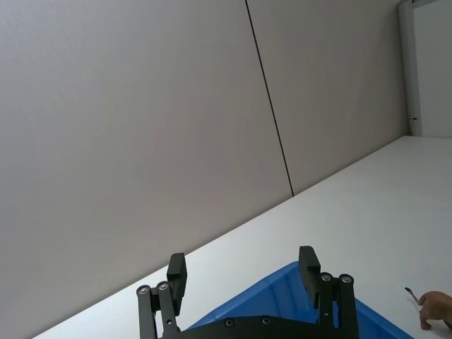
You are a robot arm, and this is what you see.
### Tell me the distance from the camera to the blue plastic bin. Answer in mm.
330

